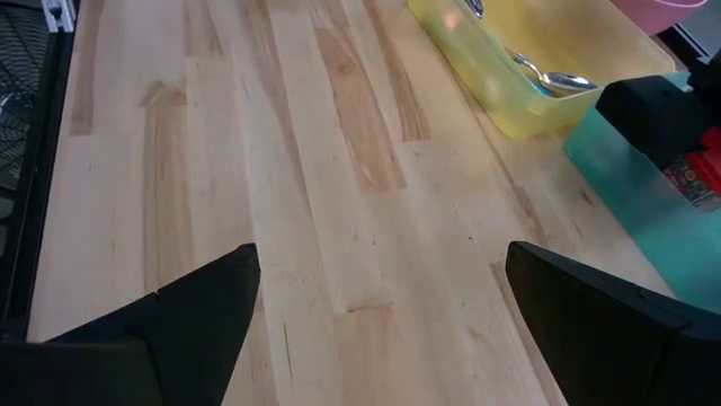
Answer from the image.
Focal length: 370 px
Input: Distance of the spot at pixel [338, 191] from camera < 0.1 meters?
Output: no
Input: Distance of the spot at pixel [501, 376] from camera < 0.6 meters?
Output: yes
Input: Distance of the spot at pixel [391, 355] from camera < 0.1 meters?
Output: no
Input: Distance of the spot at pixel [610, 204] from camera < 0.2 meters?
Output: no
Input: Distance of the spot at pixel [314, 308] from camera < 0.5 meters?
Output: yes
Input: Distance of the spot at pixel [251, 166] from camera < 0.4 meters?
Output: yes
